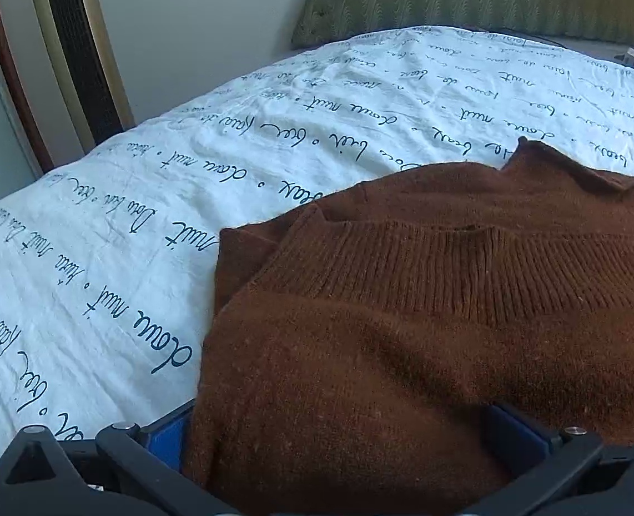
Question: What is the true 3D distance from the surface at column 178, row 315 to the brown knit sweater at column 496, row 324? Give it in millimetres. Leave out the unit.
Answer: 153

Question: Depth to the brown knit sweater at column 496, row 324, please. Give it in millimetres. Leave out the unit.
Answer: 157

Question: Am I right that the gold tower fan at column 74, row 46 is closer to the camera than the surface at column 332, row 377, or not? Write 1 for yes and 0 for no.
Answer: 0

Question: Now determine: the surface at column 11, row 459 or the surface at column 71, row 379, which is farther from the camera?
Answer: surface at column 71, row 379

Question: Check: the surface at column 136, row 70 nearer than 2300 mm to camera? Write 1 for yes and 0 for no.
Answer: 1

